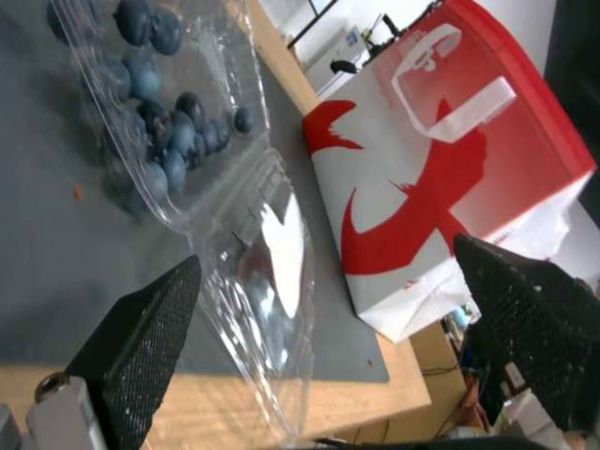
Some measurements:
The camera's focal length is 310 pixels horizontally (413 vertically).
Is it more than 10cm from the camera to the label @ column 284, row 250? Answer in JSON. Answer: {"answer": true}
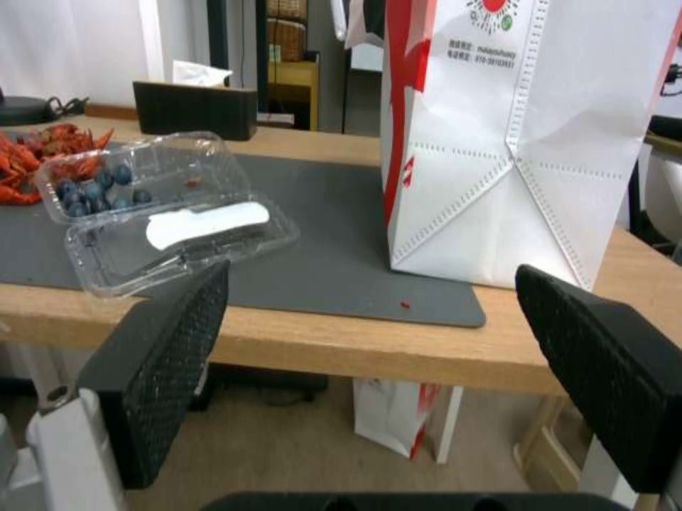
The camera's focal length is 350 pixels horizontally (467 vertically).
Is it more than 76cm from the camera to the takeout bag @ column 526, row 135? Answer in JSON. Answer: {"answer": false}
